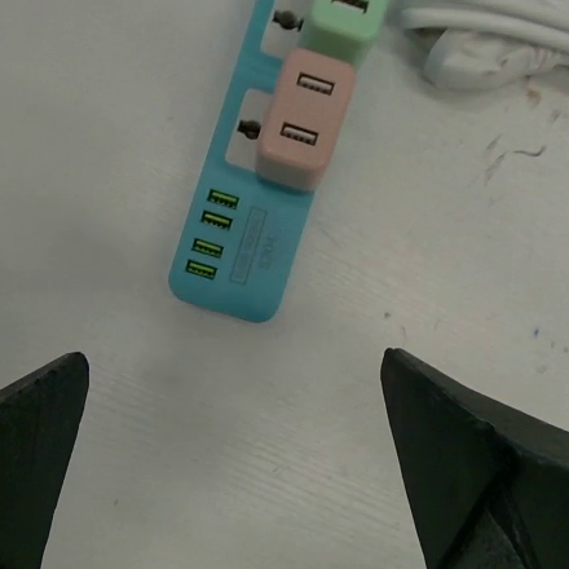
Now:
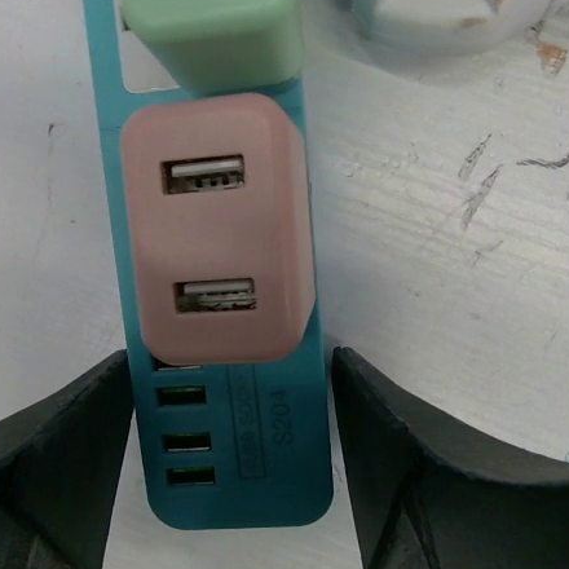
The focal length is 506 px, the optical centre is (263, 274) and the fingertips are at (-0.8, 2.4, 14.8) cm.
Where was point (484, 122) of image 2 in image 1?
[496, 128]
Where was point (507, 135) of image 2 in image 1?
[508, 136]
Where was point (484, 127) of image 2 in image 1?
[496, 131]
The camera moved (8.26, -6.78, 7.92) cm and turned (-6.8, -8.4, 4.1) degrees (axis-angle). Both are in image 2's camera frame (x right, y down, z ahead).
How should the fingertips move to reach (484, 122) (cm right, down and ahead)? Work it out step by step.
Match in image 1: (496, 128)
Lens distortion: small
Without the rotation = (496, 128) rotated by (6.8, 8.4, -4.1) degrees = (592, 23)
Parallax in x = 592 - 484 = 108 px
Pixels from centre = 592 - 263 = 329 px
Depth = (focal length × move right - pixels from centre × move ahead) / parallax = (506 × 8.26 - 329 × 7.92) / 108 = (4179.56 - 2605.68) / 108 = 1573.88 / 108 = 14.6 cm
Right of the camera = (x - centre x) × depth / focal length = (484 - 263) × 14.6 / 506 = 6.4 cm
Down from the camera = (y - centre y) × depth / focal length = (122 - 274) × 14.6 / 506 = -4.4 cm
Offset = (right, down, depth) - fingertips = (6.4, -4.4, 14.6) - (-0.8, 2.4, 14.8) = (7.2, -6.8, -0.2) cm
Would closing now pinch that exact spot? no
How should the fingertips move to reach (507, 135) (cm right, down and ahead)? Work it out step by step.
Match in image 1: (508, 136)
Lens distortion: small
Without the rotation = (508, 136) rotated by (6.8, 8.4, -4.1) degrees = (607, 30)
Parallax in y = 30 - 135 = -105 px
Pixels from centre = 30 - 274 = -244 px
Depth = (focal length × move down - pixels from centre × move ahead) / parallax = (506 × (-6.78) - (-244) × 7.92) / (-105) = (-3430.68 - (-1932.48)) / (-105) = -1498.2 / (-105) = 14.3 cm
Right of the camera = (x - centre x) × depth / focal length = (507 - 263) × 14.3 / 506 = 6.9 cm
Down from the camera = (y - centre y) × depth / focal length = (135 - 274) × 14.3 / 506 = -3.9 cm
Offset = (right, down, depth) - fingertips = (6.9, -3.9, 14.3) - (-0.8, 2.4, 14.8) = (7.7, -6.3, -0.5) cm
Would closing now pinch that exact spot? no
